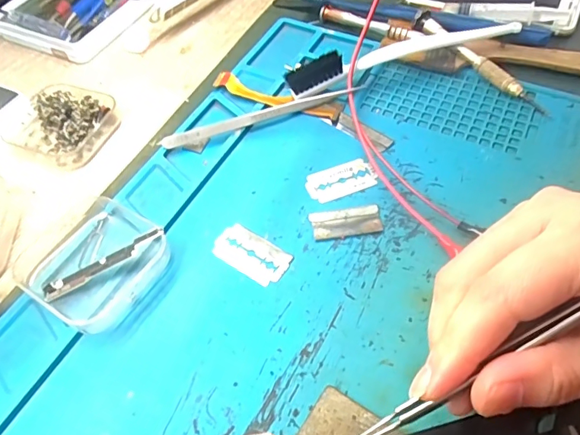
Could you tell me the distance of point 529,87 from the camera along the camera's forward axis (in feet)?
1.023

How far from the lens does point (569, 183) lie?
26.8 centimetres

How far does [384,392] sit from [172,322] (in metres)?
0.107

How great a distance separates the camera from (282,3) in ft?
1.284

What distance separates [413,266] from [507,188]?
0.256 ft

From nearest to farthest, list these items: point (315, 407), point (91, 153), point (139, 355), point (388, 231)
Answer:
point (315, 407), point (139, 355), point (388, 231), point (91, 153)

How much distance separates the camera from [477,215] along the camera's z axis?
25.6cm

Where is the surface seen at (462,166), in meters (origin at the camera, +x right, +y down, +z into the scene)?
(0.104, -0.030, 0.278)

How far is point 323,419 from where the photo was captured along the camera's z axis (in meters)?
0.198

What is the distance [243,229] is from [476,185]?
5.41 inches

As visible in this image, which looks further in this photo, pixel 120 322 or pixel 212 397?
pixel 120 322

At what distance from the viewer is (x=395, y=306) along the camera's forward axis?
23.0cm

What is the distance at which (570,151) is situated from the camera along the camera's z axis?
0.279m

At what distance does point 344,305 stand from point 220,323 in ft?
0.204

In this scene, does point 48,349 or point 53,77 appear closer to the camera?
point 48,349

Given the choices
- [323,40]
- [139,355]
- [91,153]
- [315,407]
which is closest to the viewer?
[315,407]

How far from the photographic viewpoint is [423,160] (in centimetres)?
28.3

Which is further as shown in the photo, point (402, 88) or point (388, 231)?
point (402, 88)

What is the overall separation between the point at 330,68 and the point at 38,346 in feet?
0.769

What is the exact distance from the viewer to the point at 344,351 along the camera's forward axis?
0.218m

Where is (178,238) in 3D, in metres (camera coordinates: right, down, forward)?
(-0.062, 0.012, 0.258)

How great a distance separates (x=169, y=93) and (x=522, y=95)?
241mm

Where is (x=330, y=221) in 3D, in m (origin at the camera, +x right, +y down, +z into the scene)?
(0.023, 0.002, 0.259)
